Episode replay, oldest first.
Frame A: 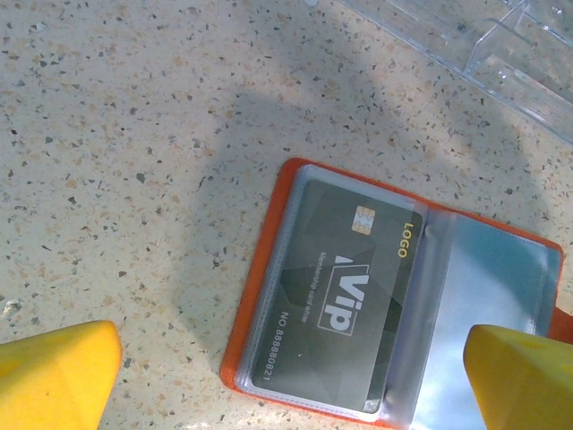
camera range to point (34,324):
133 mm
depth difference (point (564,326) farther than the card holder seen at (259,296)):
28 mm
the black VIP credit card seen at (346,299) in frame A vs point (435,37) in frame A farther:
point (435,37) in frame A
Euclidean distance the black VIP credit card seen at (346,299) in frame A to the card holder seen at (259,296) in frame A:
36 mm
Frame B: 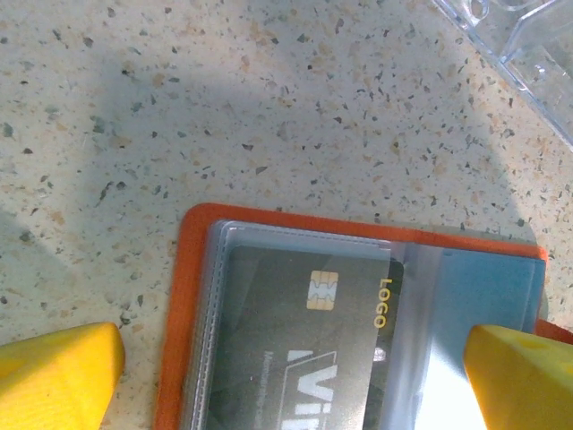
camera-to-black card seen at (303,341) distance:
100 mm
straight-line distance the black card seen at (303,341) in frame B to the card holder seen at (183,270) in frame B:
40 mm
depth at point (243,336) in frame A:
145 mm
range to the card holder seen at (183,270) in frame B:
98 mm
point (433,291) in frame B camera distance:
122 mm
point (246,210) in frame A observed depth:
152 mm
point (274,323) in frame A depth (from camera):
139 mm
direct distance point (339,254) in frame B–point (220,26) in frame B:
74 mm
